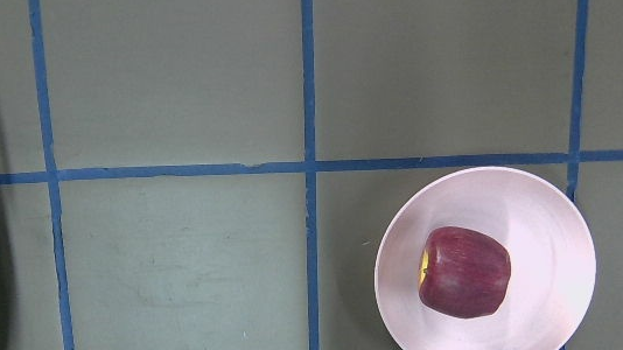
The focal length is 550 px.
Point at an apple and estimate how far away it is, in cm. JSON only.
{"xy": [466, 271], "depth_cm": 43.8}
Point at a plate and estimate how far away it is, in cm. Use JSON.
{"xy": [540, 209], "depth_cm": 49.3}
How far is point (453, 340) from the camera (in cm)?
52.1
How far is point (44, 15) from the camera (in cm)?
48.2
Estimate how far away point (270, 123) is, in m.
0.50
